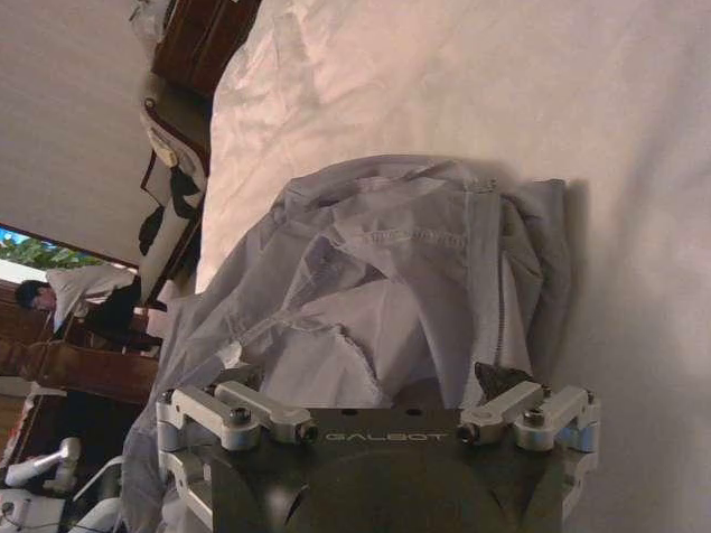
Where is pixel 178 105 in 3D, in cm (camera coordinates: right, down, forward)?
(-123.7, -112.5, 304.1)

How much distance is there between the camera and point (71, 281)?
3.33 meters

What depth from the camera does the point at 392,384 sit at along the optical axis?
264 millimetres

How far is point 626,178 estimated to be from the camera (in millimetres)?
244

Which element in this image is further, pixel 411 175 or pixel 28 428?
pixel 28 428

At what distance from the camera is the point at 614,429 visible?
21.1 cm

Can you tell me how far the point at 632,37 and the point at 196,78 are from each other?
3.15m

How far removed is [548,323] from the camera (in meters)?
0.24

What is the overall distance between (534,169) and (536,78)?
76 mm

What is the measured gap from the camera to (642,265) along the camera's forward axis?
8.80 inches

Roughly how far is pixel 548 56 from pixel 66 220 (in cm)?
466.3

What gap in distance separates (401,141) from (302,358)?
245 millimetres

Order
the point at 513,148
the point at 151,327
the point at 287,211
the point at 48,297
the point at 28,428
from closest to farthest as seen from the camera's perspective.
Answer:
the point at 513,148, the point at 287,211, the point at 28,428, the point at 48,297, the point at 151,327

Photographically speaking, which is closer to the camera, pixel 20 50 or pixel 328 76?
pixel 328 76

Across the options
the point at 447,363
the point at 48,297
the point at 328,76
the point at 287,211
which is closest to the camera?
the point at 447,363

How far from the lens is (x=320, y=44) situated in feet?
2.46

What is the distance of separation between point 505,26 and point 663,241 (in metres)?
0.24

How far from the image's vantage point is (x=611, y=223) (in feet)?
0.80

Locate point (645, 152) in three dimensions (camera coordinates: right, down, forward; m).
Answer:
(0.159, -0.062, 0.240)

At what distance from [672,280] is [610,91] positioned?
0.418 ft

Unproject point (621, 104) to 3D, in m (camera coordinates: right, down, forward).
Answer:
(0.158, -0.096, 0.260)

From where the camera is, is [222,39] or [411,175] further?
[222,39]

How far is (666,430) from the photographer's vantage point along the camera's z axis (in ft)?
0.64
